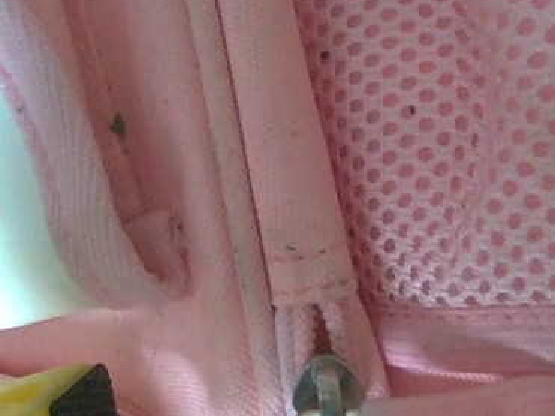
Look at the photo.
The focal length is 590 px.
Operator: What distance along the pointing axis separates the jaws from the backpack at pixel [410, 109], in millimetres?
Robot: 16 millimetres
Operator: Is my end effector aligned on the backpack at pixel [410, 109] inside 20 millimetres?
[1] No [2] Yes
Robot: [1] No
